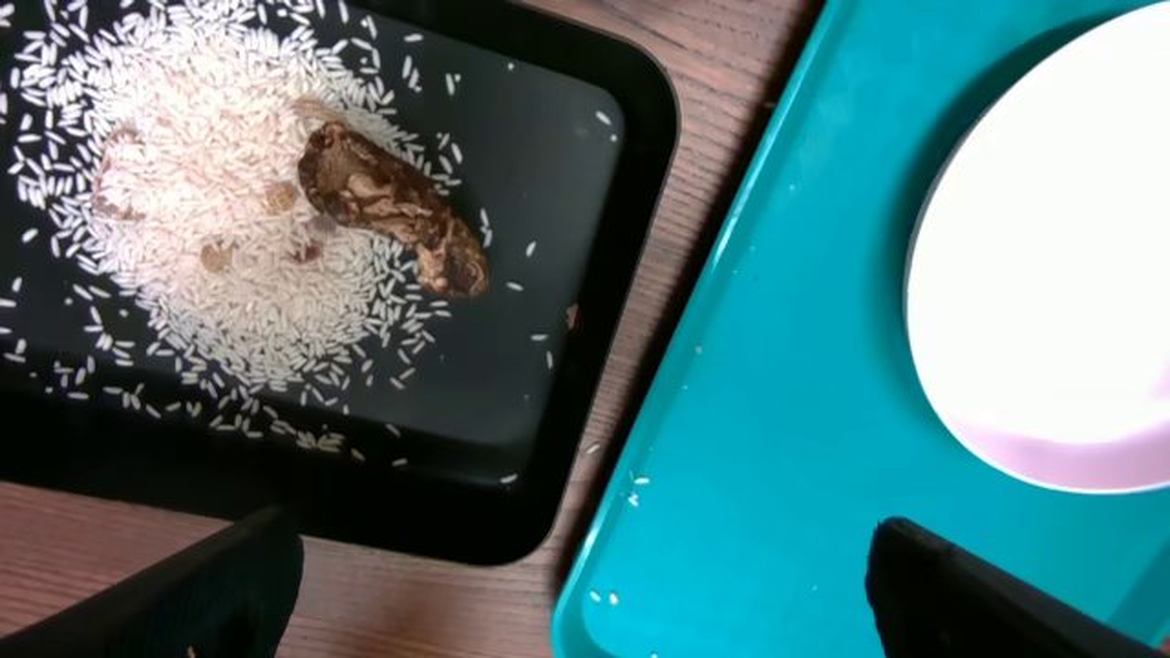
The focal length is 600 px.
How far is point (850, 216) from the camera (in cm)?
23.1
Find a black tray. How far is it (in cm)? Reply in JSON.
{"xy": [489, 417], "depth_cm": 24.3}
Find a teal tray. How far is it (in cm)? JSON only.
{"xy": [790, 446], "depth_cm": 26.0}
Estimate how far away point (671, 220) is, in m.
0.228
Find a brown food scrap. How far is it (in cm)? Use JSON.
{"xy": [362, 185], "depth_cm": 18.8}
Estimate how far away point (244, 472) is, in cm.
23.2
